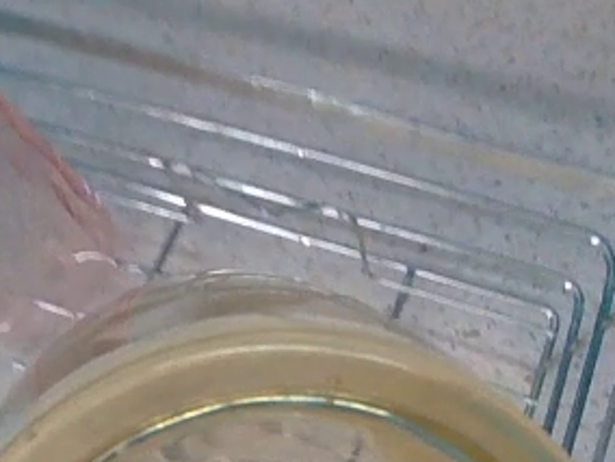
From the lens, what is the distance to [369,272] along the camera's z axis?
400mm

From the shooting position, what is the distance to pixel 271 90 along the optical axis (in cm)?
45.4

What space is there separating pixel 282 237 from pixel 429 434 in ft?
1.094

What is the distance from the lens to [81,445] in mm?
74

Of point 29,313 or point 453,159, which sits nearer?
point 29,313

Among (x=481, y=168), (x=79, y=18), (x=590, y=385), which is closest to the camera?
(x=590, y=385)

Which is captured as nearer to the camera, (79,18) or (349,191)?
(349,191)

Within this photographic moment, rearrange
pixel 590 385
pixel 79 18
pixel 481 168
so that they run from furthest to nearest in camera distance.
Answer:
pixel 79 18
pixel 481 168
pixel 590 385

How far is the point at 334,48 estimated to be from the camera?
0.463 metres

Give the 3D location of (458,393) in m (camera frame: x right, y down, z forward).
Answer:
(0.014, 0.015, 0.080)

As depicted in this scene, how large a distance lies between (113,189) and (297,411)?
1.217 feet

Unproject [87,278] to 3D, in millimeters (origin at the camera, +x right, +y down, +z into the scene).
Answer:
(-101, 22, 381)

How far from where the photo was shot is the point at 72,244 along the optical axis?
0.361 metres

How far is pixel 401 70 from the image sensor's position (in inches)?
17.76

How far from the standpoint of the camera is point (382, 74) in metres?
0.451

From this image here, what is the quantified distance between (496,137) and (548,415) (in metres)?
0.139

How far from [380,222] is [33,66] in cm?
22.3

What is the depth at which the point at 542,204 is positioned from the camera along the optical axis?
0.408 m

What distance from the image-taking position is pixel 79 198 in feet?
1.167

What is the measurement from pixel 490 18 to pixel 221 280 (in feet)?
0.664

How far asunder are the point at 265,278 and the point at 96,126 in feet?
0.444

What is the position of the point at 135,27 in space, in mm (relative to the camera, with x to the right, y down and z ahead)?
(-99, -116, 484)
